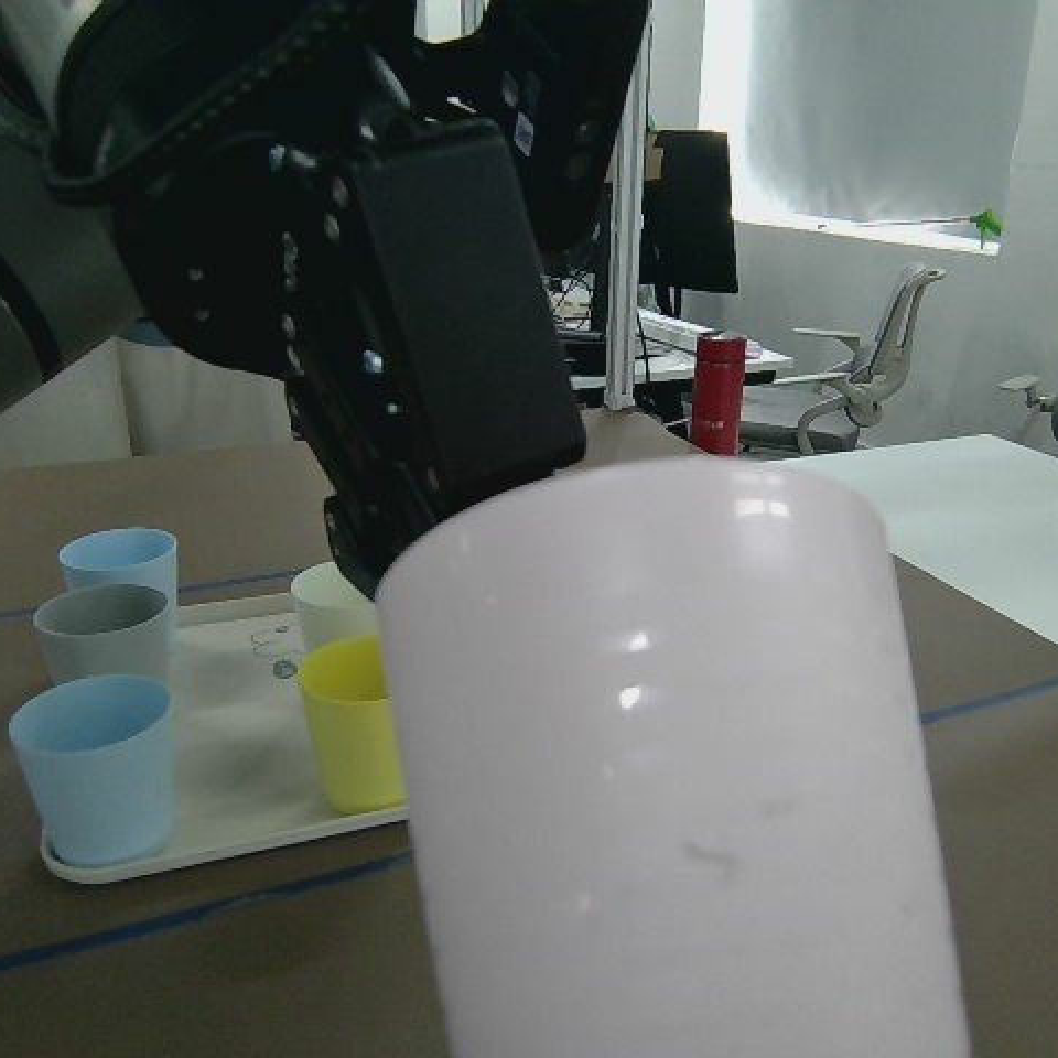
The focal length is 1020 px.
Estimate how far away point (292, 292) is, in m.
0.23
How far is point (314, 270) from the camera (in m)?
0.21
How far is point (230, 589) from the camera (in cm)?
85.9
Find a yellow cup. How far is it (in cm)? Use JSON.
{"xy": [344, 677], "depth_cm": 59.0}
